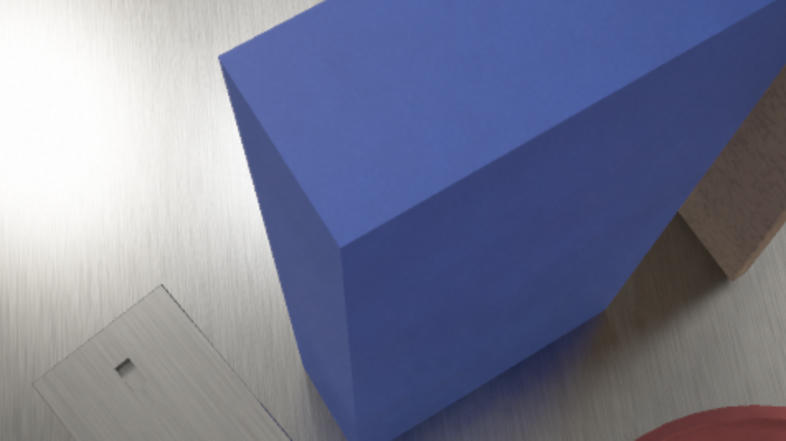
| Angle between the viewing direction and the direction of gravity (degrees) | 22° |
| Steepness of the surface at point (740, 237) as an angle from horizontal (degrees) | 78° |
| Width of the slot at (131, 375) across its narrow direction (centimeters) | 0.6 centimeters |
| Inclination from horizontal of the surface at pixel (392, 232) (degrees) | 90° |
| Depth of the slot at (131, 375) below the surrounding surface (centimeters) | 0.4 centimeters |
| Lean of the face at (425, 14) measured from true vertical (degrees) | 90° |
